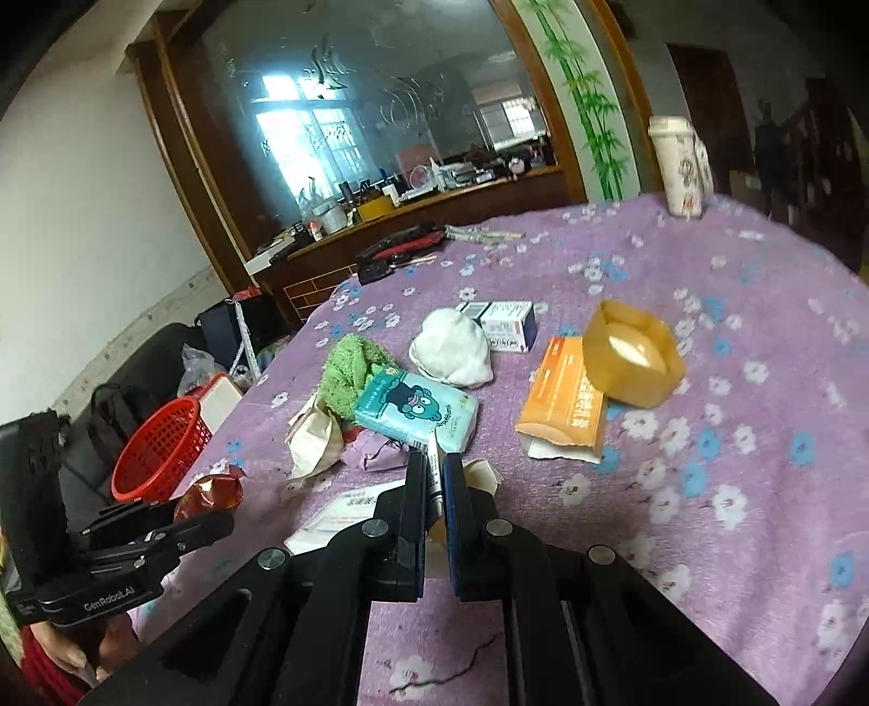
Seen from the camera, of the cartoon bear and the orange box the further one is the cartoon bear.
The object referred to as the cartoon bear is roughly 0.040 m long.
